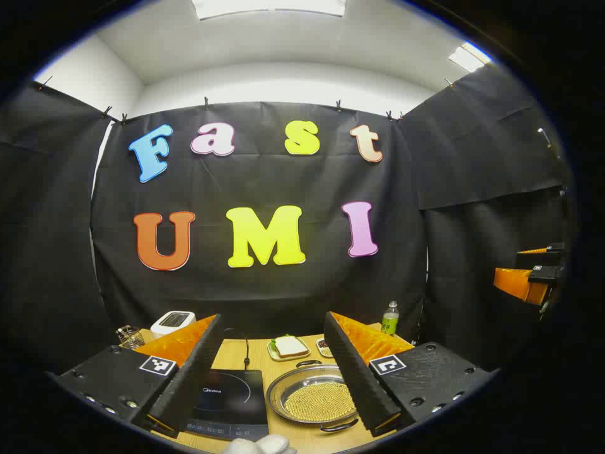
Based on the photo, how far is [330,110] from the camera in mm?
1023

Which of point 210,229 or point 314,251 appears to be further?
point 314,251

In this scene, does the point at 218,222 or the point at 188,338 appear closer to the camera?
the point at 188,338

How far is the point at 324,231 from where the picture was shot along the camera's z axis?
3.033ft

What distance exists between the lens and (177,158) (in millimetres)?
803

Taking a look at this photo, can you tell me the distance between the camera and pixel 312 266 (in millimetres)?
893

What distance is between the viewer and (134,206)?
69.9 centimetres

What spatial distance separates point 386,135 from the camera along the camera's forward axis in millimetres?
1049

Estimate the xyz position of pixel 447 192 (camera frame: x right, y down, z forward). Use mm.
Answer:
(739, -199, 812)

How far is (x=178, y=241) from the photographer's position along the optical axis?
29.87 inches

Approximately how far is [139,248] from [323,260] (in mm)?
861

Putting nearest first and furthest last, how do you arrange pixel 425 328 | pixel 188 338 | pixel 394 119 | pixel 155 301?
1. pixel 188 338
2. pixel 155 301
3. pixel 425 328
4. pixel 394 119

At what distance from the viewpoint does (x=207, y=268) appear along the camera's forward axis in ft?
2.558

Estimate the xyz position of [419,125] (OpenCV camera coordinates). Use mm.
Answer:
(727, -681, 914)

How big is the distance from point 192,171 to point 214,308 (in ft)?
2.383

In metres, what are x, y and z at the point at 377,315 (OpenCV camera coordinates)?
(0.408, 0.521, 0.917)

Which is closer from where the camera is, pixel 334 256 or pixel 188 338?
pixel 188 338

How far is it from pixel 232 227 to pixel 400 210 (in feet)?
2.818

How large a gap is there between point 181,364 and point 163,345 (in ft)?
0.079

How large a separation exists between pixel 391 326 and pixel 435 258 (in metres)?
0.525

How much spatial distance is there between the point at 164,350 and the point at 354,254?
3.038 feet

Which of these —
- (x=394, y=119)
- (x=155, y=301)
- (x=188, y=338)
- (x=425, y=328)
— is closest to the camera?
(x=188, y=338)

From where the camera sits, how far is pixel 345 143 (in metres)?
1.000
